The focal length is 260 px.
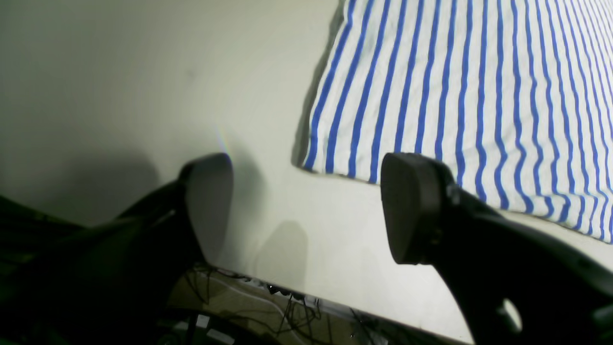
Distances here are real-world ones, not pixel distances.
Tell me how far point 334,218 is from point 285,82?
0.11 meters

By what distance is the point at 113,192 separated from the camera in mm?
165

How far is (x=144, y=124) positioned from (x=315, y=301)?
0.540 ft

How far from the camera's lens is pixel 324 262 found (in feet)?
0.55

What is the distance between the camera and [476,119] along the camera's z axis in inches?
8.54

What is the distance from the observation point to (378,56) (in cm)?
21.9

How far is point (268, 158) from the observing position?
180 mm

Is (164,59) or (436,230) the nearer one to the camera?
(436,230)

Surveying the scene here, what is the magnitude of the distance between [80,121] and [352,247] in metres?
0.20

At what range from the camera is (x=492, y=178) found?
0.665 ft

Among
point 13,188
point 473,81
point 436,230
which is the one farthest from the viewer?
point 473,81

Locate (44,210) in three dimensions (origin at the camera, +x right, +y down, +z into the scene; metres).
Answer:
(-0.163, 0.022, 0.156)

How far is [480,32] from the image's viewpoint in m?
0.24

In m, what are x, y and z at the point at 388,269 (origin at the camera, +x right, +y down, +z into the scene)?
(0.050, 0.061, 0.170)

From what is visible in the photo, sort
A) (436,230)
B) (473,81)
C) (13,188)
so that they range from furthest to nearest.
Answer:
1. (473,81)
2. (13,188)
3. (436,230)

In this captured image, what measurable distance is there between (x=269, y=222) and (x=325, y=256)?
0.04 m

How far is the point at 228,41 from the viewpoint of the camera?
0.20 metres

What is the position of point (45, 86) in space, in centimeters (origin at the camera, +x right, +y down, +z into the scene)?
(-18.6, -6.2, 17.8)

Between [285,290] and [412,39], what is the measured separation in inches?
8.99

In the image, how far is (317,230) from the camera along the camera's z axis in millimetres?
171

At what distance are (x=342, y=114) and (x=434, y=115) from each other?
0.08m

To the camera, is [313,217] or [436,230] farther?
[313,217]
